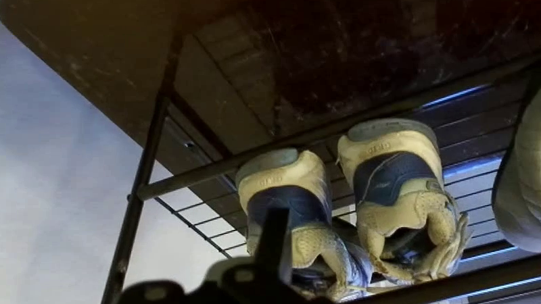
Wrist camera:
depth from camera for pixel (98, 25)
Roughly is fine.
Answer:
I'd say 53 centimetres.
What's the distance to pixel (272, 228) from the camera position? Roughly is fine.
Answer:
About 14 centimetres from the camera.
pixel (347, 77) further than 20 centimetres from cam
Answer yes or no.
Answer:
yes
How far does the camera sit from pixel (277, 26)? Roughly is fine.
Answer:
I'd say 52 centimetres.
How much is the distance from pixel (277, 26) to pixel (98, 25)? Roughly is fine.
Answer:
I get 18 centimetres.
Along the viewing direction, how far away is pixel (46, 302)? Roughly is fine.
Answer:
Close to 77 centimetres.
